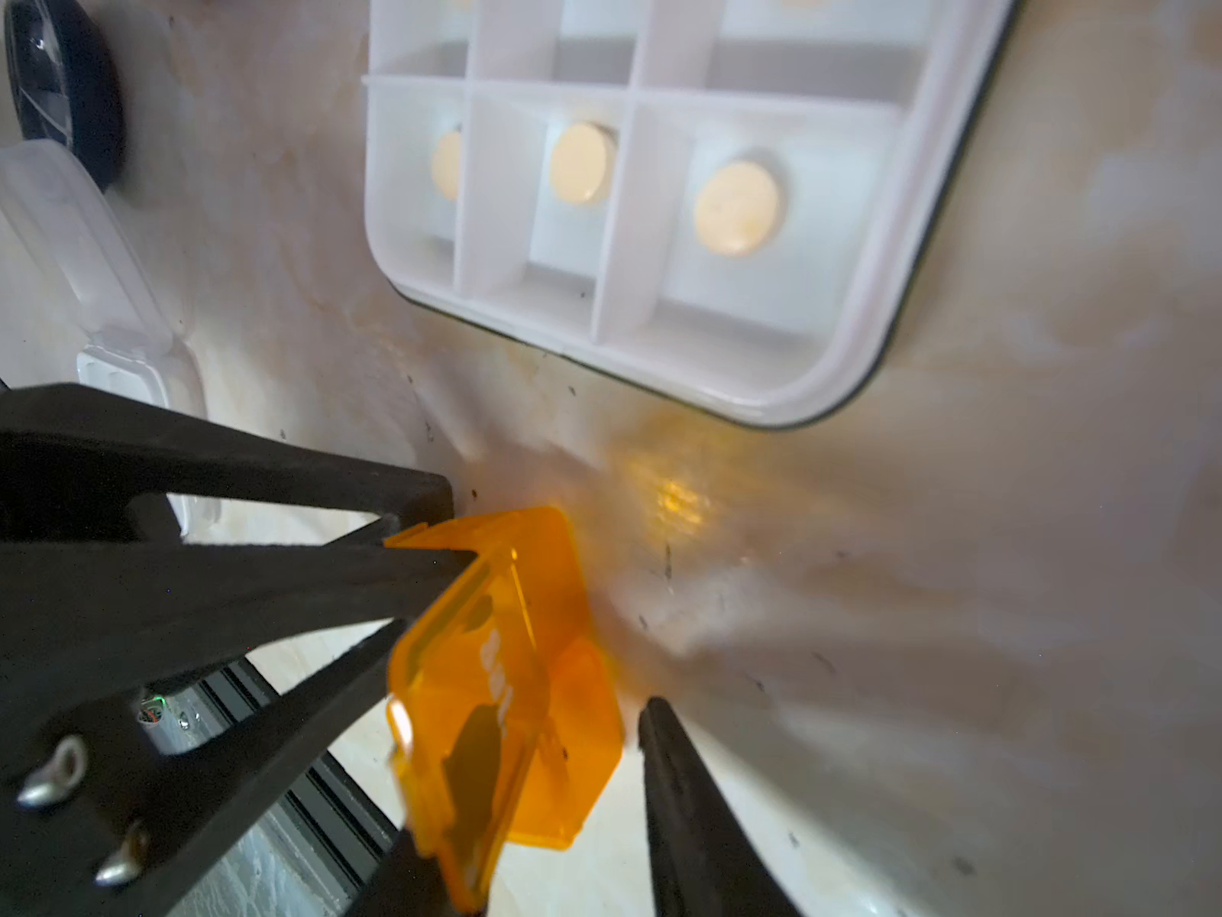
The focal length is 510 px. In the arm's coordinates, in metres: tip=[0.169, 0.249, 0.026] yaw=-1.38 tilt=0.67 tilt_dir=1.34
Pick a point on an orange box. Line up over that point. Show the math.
Orange box: at (488, 715)
Where the gripper would land: (575, 741)
Error right in the picture ≈ -0.003 m
Error up in the picture ≈ 0.017 m
Picture right, in the arm's axes = (cos(yaw), sin(yaw)) = (cos(-1.38), sin(-1.38)) = (0.190, -0.982)
Picture up, in the arm's axes = (-sin(yaw), cos(yaw)) = (0.982, 0.190)
Move = error right × picture right + error up × picture up = -0.003 × (0.190, -0.982) + 0.017 × (0.982, 0.190) = (0.016, 0.006) m
Target = tip + move = (0.169, 0.249) + (0.016, 0.006) = (0.185, 0.255) m
Length of the move = √(0.016² + 0.006²) = 0.017 m
Lined up to begin with (within 0.02 m)? 0.017 < 0.02, so yes
